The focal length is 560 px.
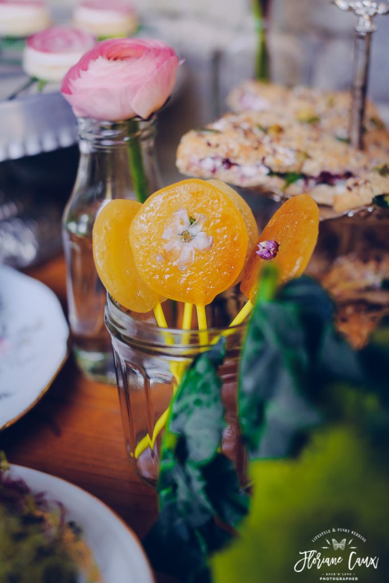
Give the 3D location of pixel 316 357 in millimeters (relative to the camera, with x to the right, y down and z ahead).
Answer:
(45, 24, 207)

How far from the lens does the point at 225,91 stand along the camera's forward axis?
0.75 meters

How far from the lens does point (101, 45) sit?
344mm

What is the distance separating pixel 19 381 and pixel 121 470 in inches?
4.0

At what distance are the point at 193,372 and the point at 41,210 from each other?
0.49 m

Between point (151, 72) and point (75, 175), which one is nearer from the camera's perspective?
point (151, 72)

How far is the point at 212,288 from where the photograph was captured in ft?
0.93

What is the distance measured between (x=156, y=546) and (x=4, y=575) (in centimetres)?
7

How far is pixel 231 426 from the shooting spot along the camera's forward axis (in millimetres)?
320

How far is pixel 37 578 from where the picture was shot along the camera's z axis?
0.25 metres

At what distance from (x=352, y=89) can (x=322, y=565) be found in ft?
1.15

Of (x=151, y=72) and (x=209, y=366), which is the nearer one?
(x=209, y=366)

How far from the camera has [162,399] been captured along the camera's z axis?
12.7 inches

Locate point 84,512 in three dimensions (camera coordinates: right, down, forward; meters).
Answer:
(-0.06, 0.11, 0.28)

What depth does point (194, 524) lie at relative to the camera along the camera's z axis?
26 cm

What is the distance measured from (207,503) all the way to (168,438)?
34 millimetres

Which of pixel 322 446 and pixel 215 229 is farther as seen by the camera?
pixel 215 229

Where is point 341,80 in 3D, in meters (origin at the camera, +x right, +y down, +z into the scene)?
(0.18, -0.26, 0.69)

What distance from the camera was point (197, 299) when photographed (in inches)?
11.4

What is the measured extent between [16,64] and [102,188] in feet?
0.95

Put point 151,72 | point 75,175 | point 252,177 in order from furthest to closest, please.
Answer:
point 75,175
point 252,177
point 151,72

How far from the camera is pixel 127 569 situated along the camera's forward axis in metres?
0.25

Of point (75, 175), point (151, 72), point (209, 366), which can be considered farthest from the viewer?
point (75, 175)
